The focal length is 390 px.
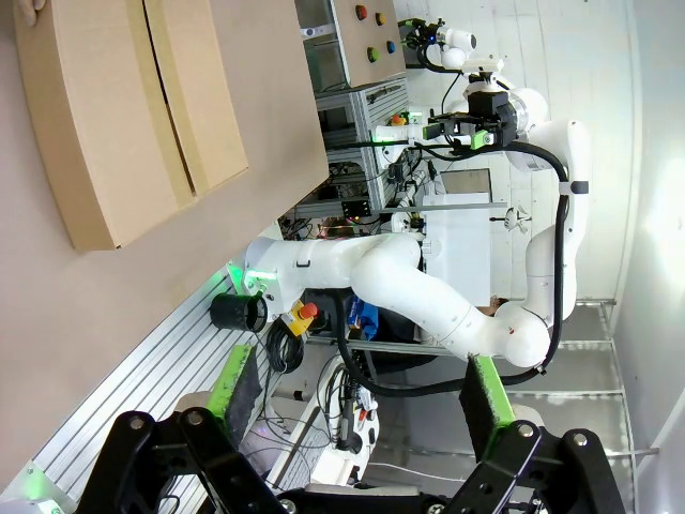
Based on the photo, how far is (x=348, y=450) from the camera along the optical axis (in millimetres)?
1150

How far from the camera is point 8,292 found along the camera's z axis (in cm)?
30.4

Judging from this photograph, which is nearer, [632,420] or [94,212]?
[94,212]

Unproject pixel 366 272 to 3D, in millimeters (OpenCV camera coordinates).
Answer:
(46, 19, 757)

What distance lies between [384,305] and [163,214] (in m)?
0.47

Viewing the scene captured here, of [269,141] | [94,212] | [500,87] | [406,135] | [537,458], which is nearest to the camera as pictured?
[537,458]

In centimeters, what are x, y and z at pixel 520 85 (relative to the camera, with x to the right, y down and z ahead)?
(137.9, -137.6, 258.0)

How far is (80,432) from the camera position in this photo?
0.49 meters

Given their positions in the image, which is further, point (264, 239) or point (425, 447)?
point (425, 447)

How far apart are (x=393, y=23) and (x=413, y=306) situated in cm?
208.1

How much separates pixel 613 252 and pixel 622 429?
1.58m

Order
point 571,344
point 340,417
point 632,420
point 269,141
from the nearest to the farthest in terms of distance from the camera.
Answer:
point 269,141 < point 340,417 < point 632,420 < point 571,344

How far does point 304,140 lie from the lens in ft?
2.94

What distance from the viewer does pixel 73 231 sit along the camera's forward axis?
373 mm

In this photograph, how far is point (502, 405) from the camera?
104 millimetres

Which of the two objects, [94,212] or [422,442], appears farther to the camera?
[422,442]

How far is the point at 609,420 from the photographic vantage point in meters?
2.45

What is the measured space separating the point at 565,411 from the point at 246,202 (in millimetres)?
3098

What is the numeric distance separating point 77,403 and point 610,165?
3.51m

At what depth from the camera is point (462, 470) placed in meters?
2.48

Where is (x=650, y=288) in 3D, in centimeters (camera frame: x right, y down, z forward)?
(244.3, 20.6, 239.7)

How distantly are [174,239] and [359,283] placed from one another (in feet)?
1.19

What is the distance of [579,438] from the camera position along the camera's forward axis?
86 mm
